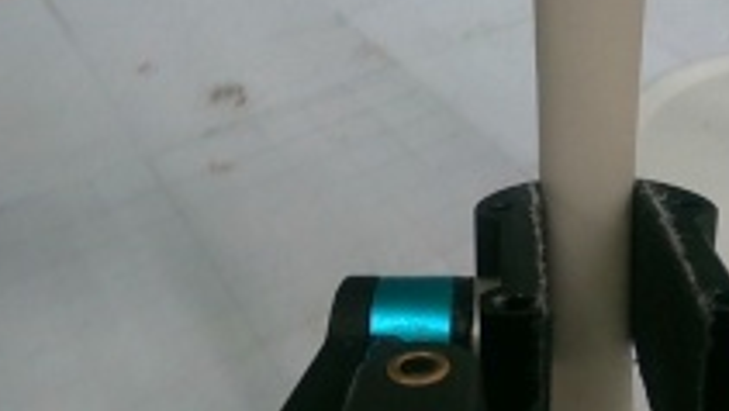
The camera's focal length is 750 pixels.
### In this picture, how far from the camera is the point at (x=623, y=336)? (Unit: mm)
97

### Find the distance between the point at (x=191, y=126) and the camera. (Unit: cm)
36.2

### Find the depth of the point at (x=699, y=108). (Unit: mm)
317

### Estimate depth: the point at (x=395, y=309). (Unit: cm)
8.1

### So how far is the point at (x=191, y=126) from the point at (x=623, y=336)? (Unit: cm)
29.2

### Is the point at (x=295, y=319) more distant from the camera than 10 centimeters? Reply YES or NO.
YES

